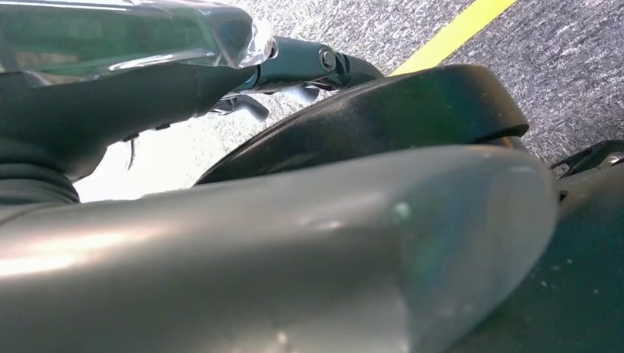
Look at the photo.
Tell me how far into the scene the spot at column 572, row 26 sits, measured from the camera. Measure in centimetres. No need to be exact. 18 centimetres
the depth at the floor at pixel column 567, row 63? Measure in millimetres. 185 millimetres
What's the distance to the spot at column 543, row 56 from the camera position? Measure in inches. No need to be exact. 8 inches
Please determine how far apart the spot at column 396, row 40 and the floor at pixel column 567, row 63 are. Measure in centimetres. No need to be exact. 11 centimetres
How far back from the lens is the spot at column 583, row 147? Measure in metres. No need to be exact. 0.18 metres
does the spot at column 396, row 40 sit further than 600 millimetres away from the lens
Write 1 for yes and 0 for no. 0
